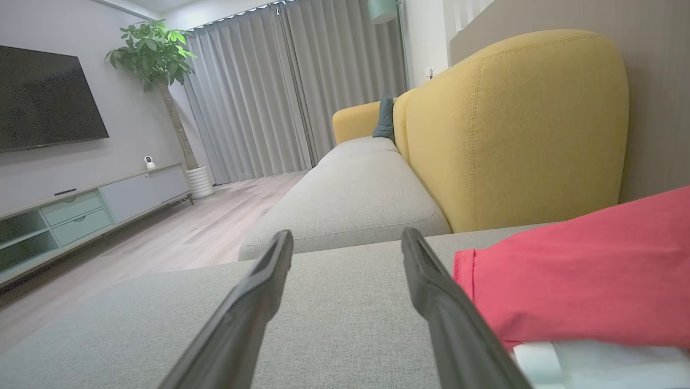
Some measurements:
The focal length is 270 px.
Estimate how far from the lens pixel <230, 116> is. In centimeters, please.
394 centimeters.
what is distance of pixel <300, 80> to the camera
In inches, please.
It's about 147 inches away.
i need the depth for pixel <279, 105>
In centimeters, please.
Pixel <279, 105> sits about 383 centimeters away.
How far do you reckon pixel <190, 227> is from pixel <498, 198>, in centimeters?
Around 233 centimeters, point to point.
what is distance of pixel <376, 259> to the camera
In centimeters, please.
The depth is 40 centimeters.
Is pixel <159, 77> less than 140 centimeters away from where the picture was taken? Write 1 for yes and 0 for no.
0
